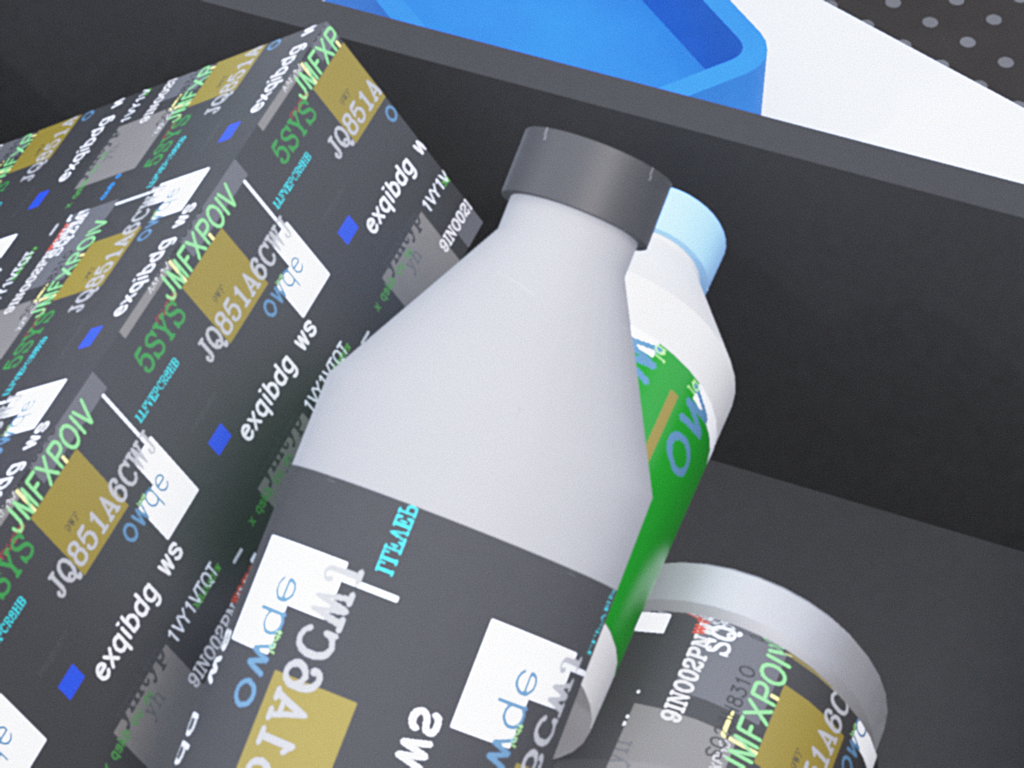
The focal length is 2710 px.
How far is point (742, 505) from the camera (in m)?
0.721
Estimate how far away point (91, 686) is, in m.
0.539
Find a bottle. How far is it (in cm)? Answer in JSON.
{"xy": [456, 503], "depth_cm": 47.9}
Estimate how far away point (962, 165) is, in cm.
81.3
